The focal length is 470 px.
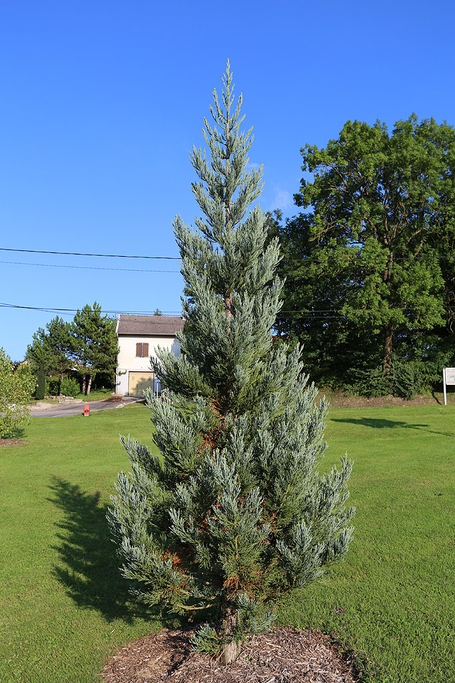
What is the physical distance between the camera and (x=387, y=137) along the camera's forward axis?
106 feet

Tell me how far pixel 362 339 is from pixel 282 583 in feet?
110

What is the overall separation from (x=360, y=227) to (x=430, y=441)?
17404 mm

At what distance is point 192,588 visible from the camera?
15.8ft

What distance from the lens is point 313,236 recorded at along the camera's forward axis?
32.9 m

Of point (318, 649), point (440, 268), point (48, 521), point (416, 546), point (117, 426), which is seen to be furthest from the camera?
point (440, 268)

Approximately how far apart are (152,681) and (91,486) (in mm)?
8963

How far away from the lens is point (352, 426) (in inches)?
886

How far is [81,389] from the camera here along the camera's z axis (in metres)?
53.1

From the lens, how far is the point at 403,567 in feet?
24.5

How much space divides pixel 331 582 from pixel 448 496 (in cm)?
514

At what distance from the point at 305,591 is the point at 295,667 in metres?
0.75

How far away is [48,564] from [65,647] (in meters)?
2.80

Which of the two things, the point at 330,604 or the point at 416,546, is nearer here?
the point at 330,604

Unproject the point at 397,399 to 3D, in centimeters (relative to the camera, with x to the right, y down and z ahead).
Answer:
(1109, 380, 3053)

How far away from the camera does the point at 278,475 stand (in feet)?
15.4

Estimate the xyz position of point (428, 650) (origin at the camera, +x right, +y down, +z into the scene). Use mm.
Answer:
(2248, 3450, 5227)

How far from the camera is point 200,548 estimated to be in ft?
15.2

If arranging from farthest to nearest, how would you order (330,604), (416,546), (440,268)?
(440,268) → (416,546) → (330,604)

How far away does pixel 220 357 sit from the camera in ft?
17.0

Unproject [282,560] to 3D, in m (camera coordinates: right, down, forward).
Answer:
(0.56, 2.23, 4.77)

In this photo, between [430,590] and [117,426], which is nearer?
[430,590]

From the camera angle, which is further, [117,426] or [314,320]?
[314,320]
